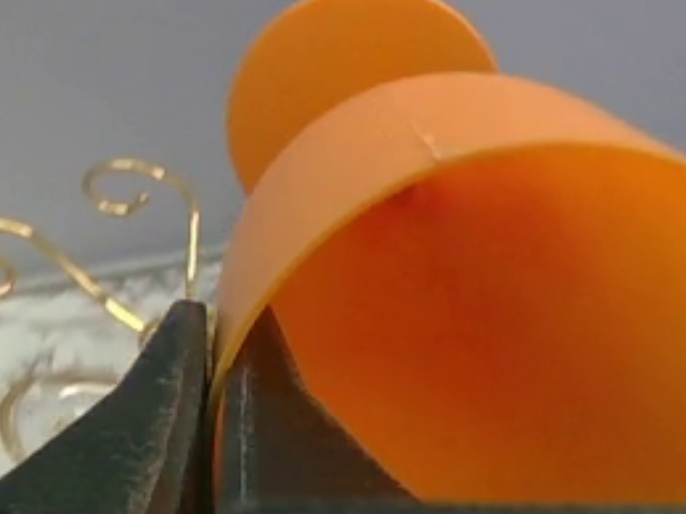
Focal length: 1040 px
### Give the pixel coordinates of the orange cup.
557,290

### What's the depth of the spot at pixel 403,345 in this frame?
Close to 7.9 inches.

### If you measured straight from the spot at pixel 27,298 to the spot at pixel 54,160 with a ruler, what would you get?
Around 5.4 inches.

